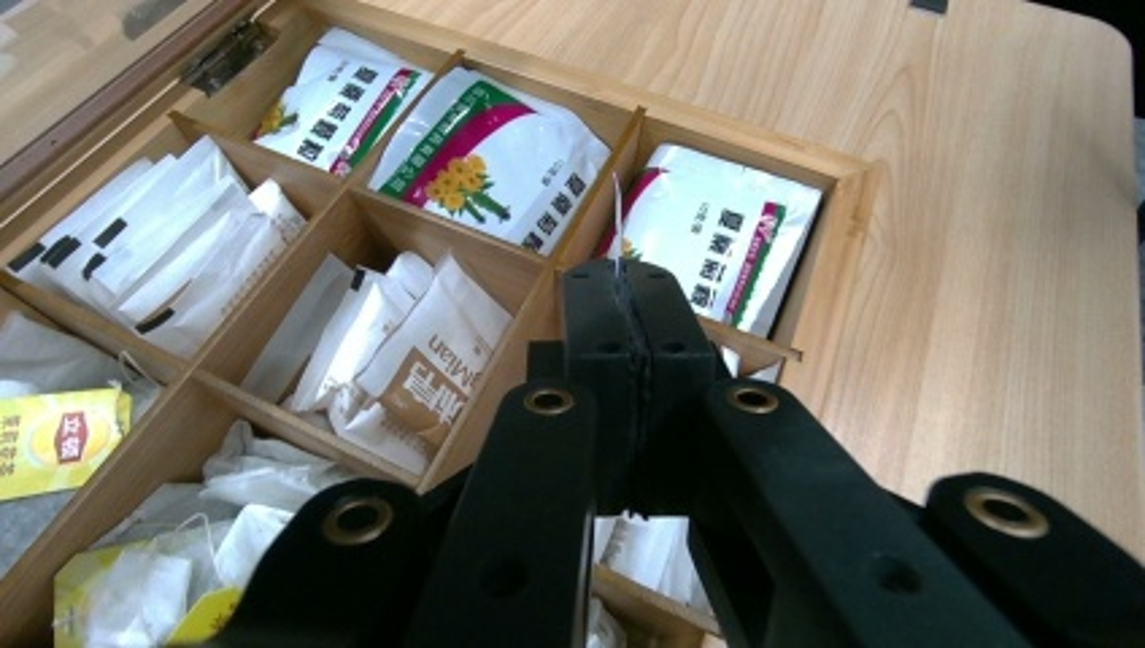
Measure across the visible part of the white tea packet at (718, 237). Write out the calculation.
Real span ≈ 5.7 cm
Endpoints: (627, 205), (792, 264)
Apparent span = √((792 - 627)² + (264 - 205)²) = 175 px
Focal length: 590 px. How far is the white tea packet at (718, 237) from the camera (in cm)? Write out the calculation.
Depth = focal length · real span / apparent span = 590 · 5.7 / 175 = 19.2 cm
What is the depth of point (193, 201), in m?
0.180
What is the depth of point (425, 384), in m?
0.165
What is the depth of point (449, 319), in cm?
17.6
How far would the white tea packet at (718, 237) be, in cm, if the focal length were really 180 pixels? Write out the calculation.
Depth = focal length · real span / apparent span = 180 · 5.7 / 175 = 5.9 cm
